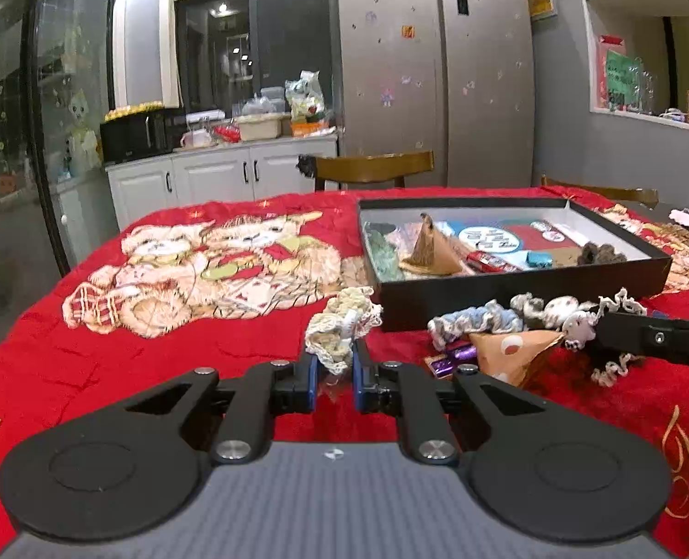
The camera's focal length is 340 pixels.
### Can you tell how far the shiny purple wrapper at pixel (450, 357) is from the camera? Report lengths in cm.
Approximately 20.0 cm.

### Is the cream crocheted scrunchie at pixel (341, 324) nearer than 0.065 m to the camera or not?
No

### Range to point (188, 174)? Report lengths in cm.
169.5 cm or so.

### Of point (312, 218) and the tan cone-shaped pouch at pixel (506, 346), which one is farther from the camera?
Point (312, 218) sits farther back.

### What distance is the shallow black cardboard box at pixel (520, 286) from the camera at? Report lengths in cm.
Roughly 23.4 cm.

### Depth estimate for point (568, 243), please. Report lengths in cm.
36.1 cm.

